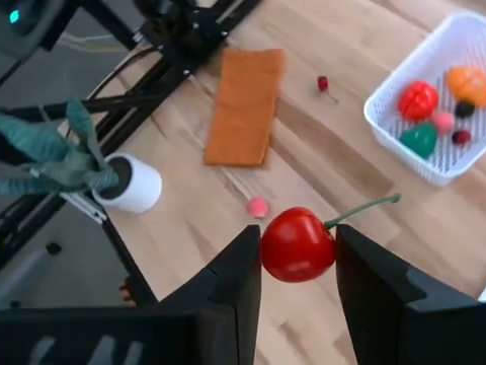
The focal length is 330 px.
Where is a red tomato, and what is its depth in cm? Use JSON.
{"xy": [418, 99], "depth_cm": 45.0}
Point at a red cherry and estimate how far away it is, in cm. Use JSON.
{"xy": [461, 137], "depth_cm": 44.4}
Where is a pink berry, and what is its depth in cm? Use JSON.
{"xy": [256, 207], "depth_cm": 51.0}
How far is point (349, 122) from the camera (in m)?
0.525
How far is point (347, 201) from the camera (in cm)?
49.1
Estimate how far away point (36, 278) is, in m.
1.775
